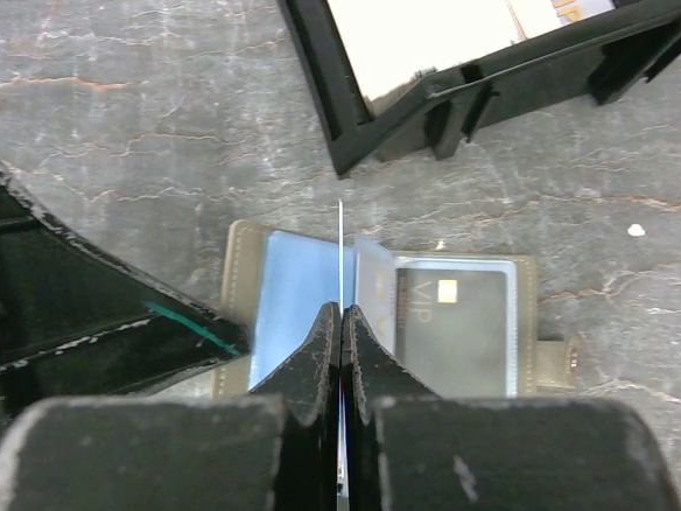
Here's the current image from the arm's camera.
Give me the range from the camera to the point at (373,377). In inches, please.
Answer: 3.5 inches
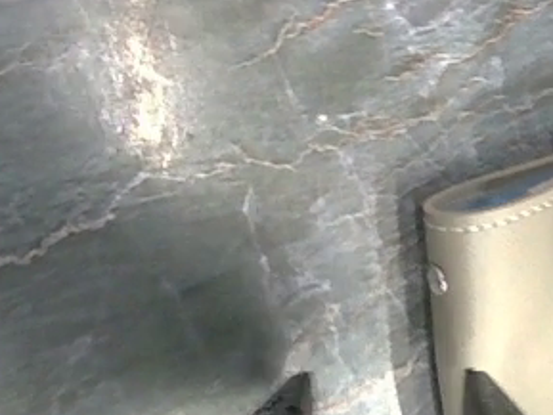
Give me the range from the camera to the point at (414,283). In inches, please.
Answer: 6.4 inches
